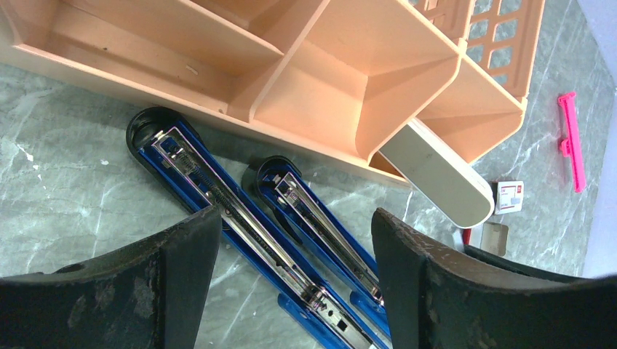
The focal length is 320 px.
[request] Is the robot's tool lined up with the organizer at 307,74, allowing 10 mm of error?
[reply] nope
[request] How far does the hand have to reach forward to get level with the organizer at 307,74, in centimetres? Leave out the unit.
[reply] 7.6
